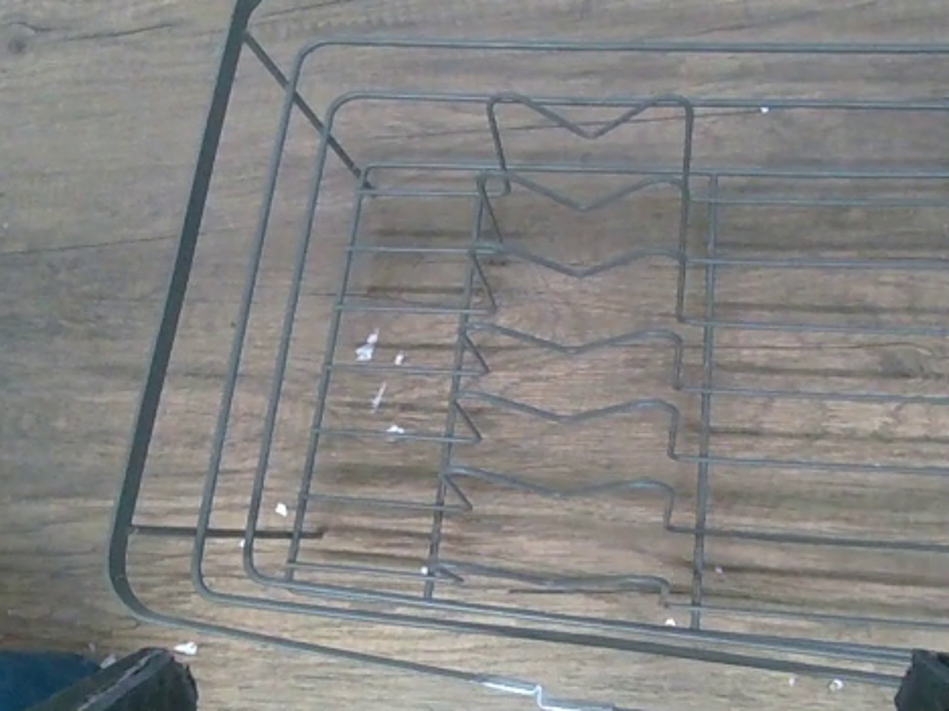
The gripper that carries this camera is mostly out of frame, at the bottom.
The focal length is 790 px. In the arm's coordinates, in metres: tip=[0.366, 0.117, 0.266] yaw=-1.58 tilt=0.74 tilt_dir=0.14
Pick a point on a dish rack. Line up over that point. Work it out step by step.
Dish rack: pixel (702, 319)
Where the gripper would land: (622, 666)
Error right in the image ≈ 0.041 m
Error up in the image ≈ 0.153 m
Image right, in the arm's axes = (cos(yaw), sin(yaw)) = (cos(-1.58), sin(-1.58)) = (-0.009, -1.000)
Image up, in the arm's axes = (-sin(yaw), cos(yaw)) = (1.000, -0.009)
Move = error right × image right + error up × image up = 0.041 × (-0.009, -1.000) + 0.153 × (1.000, -0.009) = (0.153, -0.042) m
Target = tip + move = (0.366, 0.117) + (0.153, -0.042) = (0.519, 0.075) m
Distance to move = √(0.153² + (-0.042)²) = 0.159 m
Lined up before the move (within 0.02 m)? 0.159 ≥ 0.02, so no
